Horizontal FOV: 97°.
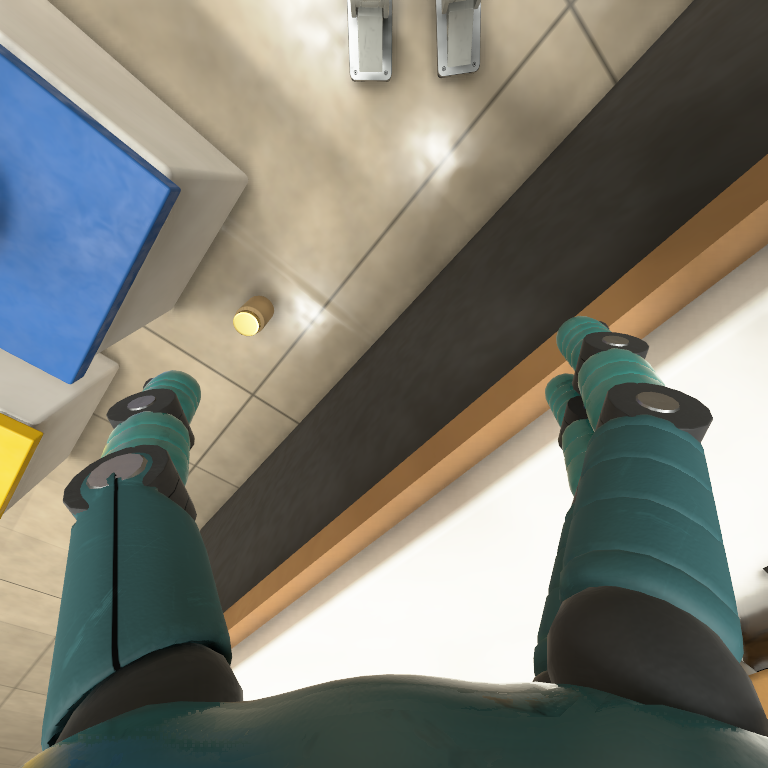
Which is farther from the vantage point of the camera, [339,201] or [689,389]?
[339,201]

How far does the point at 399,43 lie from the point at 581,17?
41.5cm

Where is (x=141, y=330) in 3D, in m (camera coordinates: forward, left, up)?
(1.106, 0.790, 0.174)

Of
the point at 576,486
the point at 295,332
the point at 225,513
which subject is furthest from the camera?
the point at 225,513

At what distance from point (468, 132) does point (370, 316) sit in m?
0.55

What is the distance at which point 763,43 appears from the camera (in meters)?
0.48

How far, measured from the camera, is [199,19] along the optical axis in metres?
0.75

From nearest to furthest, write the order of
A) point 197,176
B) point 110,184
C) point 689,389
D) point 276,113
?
point 689,389 → point 110,184 → point 197,176 → point 276,113

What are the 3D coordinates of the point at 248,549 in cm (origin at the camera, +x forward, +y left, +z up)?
(91.7, 36.6, -44.7)

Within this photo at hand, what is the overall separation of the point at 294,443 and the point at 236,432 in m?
0.29

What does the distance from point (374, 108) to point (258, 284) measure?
560mm

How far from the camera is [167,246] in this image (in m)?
0.72

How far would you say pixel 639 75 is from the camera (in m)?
0.75

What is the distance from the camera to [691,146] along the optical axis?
474 millimetres

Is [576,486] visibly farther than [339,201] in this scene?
No

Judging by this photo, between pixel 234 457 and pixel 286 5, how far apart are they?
1.36 metres

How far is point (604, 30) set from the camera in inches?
30.77

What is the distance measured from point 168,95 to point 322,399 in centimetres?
91.3

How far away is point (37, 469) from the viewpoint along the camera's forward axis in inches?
43.68

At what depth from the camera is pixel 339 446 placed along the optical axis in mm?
842

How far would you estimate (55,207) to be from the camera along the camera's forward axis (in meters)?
0.53

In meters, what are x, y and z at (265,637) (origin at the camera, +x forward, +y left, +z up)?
(0.450, 0.157, -0.336)

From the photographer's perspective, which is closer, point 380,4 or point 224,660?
point 224,660
